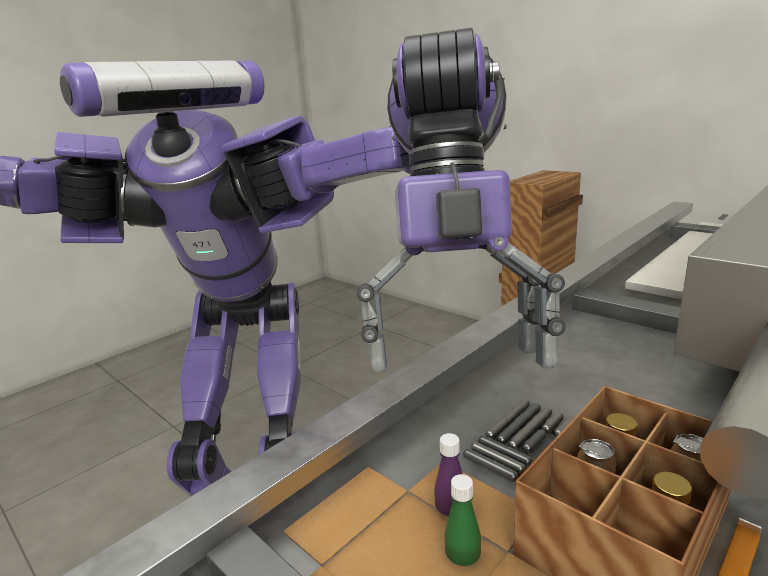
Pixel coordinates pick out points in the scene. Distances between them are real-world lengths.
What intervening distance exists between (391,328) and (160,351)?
1.272 m

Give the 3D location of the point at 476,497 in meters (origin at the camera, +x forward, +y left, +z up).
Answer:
(0.617, -0.111, -0.252)

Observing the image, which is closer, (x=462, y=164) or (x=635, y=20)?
(x=462, y=164)

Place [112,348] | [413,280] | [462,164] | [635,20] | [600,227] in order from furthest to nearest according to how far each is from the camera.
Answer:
1. [413,280]
2. [112,348]
3. [600,227]
4. [635,20]
5. [462,164]

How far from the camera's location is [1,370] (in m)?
2.425

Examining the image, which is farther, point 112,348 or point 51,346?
point 112,348

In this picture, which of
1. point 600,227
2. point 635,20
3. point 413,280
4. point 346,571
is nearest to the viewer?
point 346,571

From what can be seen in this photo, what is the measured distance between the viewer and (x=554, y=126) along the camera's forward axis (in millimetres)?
2280

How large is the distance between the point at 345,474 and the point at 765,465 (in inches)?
17.88

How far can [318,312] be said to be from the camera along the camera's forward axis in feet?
10.408

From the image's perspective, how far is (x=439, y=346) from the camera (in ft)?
2.835

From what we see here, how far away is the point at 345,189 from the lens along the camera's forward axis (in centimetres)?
335.1

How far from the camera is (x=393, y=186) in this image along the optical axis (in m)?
3.052

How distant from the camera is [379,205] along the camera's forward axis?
10.435 ft

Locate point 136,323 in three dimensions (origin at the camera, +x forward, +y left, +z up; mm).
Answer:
(2846, 1370, -197)

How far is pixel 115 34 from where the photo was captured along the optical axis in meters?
2.488

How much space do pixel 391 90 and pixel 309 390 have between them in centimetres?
196.4

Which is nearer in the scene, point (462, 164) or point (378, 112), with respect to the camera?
point (462, 164)

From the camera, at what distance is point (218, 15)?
2.832 m

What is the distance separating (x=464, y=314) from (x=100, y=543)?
2.031 metres

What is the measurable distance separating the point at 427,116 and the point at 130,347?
2.860 meters

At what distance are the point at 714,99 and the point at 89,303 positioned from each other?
9.588 ft

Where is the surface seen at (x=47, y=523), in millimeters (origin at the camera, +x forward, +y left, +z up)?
(1680, 1100, -770)
